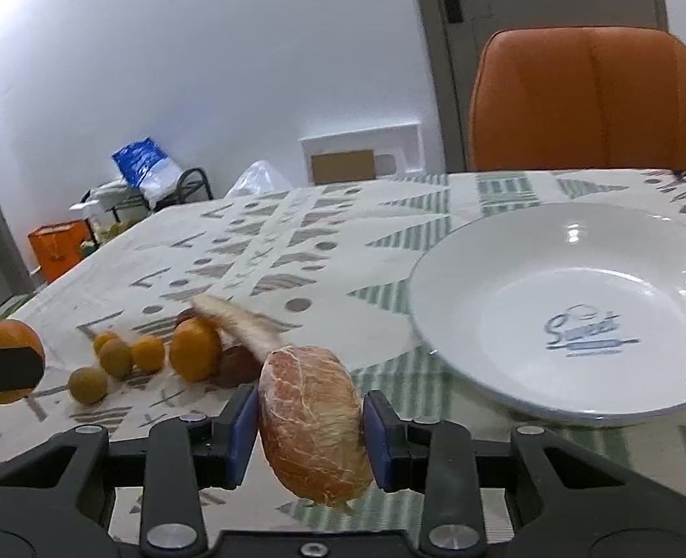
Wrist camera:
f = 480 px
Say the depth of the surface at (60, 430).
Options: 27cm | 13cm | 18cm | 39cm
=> 27cm
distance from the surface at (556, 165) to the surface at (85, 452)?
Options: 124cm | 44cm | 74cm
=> 74cm
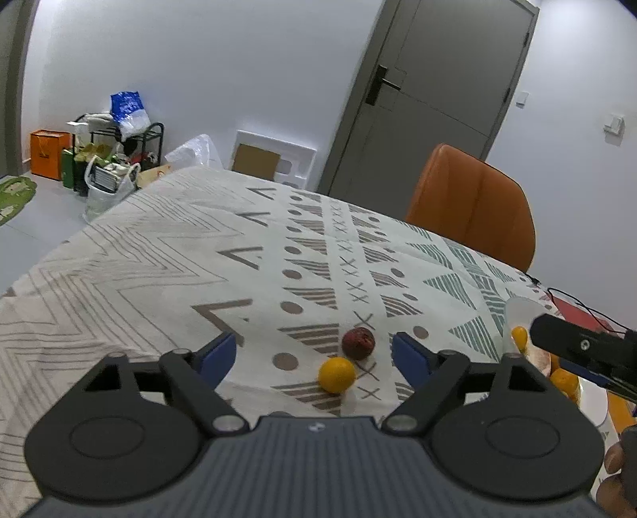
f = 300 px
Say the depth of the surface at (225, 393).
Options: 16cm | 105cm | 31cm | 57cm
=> 16cm
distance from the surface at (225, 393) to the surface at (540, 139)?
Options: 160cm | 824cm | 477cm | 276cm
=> 160cm
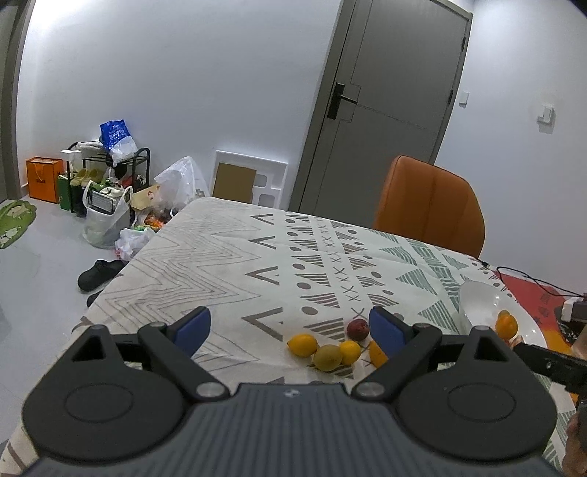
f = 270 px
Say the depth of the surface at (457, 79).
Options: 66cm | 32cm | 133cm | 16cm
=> 133cm
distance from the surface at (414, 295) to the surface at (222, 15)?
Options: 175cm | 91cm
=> 175cm
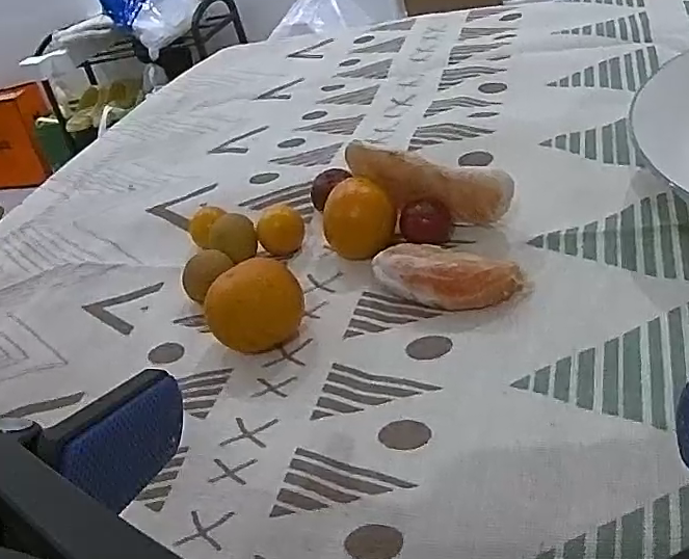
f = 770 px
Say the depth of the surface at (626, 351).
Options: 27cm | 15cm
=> 27cm
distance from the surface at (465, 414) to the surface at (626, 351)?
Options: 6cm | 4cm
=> 6cm
